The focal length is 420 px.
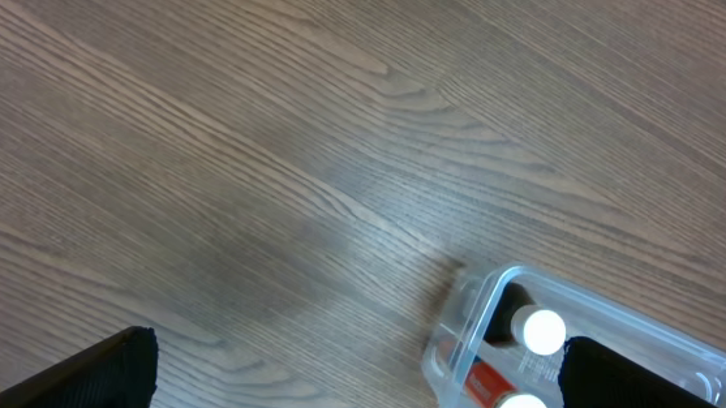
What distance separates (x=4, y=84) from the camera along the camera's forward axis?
346 mm

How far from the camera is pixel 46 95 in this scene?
350mm

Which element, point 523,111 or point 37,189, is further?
point 523,111

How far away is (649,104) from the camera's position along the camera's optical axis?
426 mm

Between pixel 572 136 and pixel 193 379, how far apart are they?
1.361 ft

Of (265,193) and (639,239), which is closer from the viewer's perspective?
(265,193)

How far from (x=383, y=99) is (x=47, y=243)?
1.026 ft

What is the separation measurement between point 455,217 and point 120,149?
0.987 feet

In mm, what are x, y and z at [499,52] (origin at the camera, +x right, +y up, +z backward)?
(131, 145, -406)

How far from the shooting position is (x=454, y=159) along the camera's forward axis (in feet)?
1.299

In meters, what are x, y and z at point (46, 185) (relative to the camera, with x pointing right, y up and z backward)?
(-0.265, 0.015, -0.348)

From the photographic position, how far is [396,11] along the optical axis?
39.3 centimetres

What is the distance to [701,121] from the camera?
434 mm

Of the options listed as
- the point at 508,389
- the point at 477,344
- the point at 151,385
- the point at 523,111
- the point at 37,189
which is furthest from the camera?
the point at 523,111

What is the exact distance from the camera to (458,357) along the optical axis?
0.973 feet

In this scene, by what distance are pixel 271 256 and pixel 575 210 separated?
291mm

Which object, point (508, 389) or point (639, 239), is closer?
point (508, 389)

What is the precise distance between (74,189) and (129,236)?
60 mm

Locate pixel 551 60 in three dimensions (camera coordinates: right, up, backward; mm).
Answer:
(185, 140, -413)

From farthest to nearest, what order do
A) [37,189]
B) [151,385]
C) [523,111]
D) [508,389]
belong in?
[523,111] > [37,189] > [508,389] > [151,385]

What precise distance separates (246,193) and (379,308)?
15.6 centimetres

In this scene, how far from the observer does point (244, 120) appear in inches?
14.60

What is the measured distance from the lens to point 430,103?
0.395m
